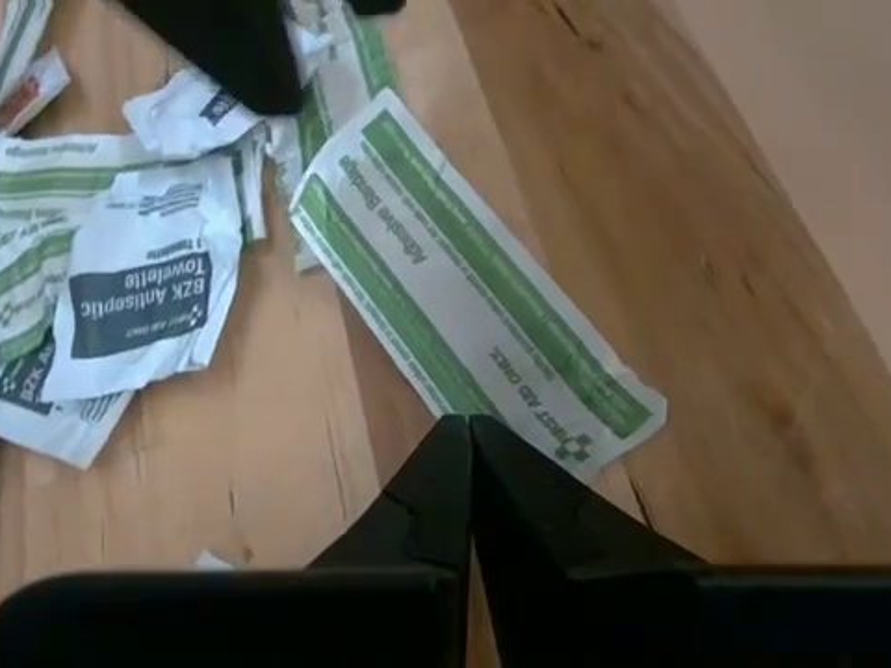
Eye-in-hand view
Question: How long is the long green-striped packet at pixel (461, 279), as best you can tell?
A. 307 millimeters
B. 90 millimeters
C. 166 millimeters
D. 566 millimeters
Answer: B.

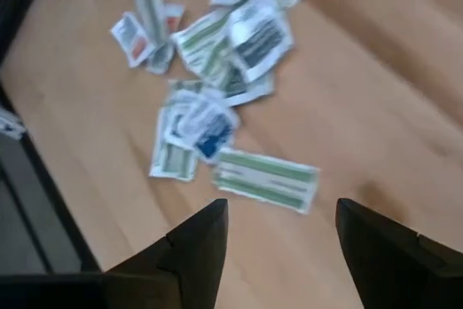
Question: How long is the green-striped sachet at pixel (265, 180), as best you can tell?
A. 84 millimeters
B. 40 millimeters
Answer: A.

